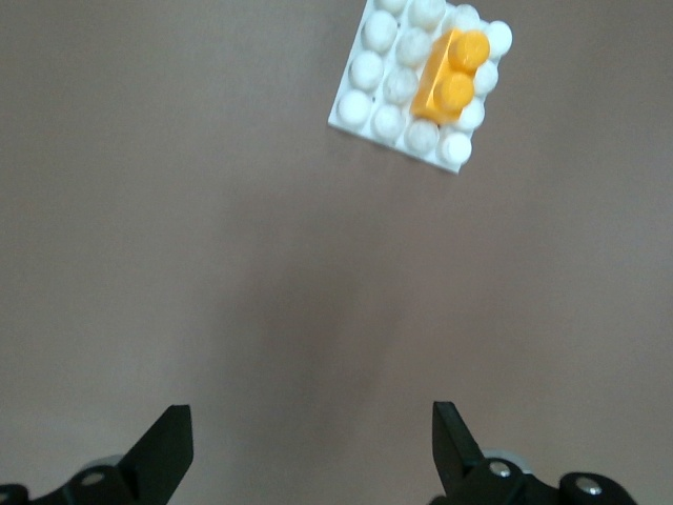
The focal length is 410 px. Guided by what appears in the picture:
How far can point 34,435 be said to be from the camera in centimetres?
35.7

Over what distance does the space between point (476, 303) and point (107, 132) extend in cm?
36.4

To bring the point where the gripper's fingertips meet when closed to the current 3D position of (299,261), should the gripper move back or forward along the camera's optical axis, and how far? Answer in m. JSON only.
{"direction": "forward", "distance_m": 0.204}

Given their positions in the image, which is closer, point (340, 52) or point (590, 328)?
point (340, 52)

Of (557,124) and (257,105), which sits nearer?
(257,105)

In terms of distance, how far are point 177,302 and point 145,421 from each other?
11.8cm

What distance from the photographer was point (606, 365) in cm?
45.3

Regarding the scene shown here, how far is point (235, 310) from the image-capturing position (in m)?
0.367

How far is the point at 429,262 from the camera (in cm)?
39.1

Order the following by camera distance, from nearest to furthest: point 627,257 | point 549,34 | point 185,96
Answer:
point 185,96 → point 549,34 → point 627,257

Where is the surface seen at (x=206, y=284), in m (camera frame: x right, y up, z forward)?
(-0.117, -0.024, 0.358)

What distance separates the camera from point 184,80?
0.324m

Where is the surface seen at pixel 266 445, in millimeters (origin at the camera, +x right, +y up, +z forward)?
(-72, -185, 399)

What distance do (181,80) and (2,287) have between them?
0.223m

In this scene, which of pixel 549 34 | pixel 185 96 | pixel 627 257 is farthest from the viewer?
pixel 627 257

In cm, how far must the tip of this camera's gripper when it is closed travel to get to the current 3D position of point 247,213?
22.4

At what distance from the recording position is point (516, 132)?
38.1 cm

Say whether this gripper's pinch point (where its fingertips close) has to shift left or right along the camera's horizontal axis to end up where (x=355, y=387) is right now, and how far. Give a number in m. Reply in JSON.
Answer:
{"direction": "right", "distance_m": 0.026}

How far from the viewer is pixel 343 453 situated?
0.416 meters

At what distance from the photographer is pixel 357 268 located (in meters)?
0.380

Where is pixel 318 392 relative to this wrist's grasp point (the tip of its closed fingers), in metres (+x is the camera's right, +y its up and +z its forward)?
(-0.011, -0.070, 0.233)

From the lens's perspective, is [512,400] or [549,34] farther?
[512,400]

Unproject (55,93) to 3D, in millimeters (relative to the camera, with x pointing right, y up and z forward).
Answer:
(-218, 126, 310)

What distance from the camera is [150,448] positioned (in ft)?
0.389

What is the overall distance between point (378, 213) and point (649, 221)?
29.5 centimetres

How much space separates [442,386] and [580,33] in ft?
1.190

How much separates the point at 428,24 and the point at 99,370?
406 millimetres
